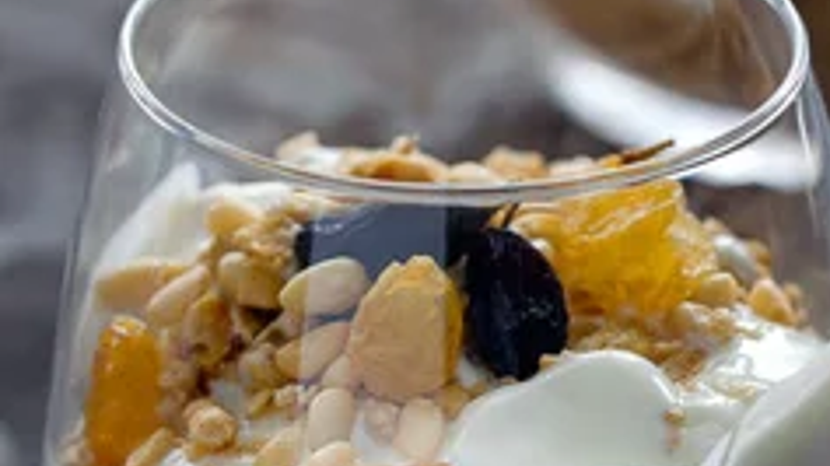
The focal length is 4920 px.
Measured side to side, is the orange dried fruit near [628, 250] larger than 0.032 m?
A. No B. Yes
A

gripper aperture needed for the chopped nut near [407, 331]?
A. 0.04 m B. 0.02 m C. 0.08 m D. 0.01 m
D

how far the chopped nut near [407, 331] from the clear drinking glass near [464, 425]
0.01 m

